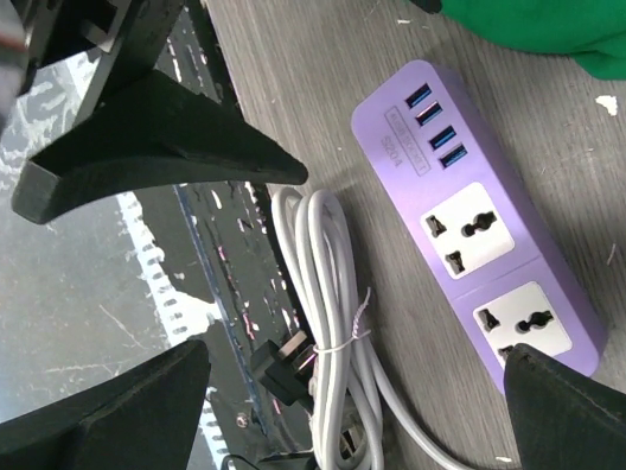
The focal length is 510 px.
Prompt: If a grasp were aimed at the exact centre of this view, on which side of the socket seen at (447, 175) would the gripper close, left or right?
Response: left

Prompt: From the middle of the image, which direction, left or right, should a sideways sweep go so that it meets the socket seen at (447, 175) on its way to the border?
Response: right

